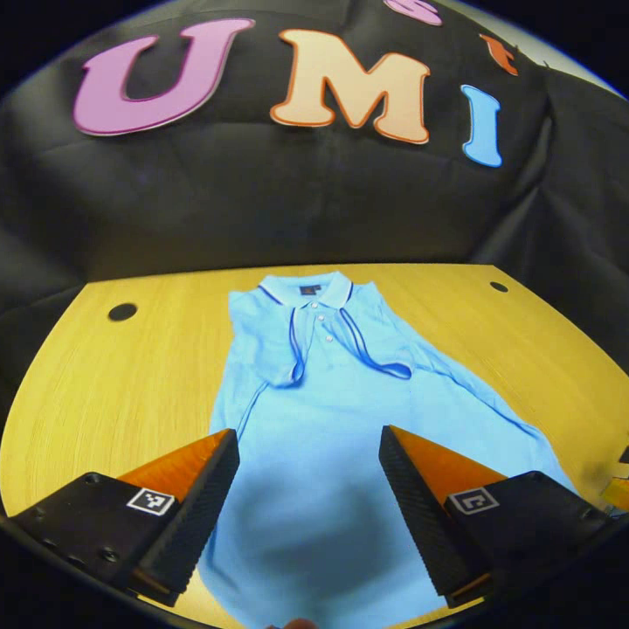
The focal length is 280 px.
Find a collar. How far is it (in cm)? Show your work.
Position in the image: (282, 286)
Edges: (262, 290), (351, 290)
Apparent size = 351 - 262 = 89 px
Real size: about 14.3 cm
Depth = focal length * real size / apparent size = 280 * 14.3 / 89 = 45.0 cm
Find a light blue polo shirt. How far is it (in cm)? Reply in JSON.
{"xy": [336, 374], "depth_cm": 30.5}
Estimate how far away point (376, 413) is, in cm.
26.4
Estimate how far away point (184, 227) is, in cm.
43.7
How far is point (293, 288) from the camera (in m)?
0.446
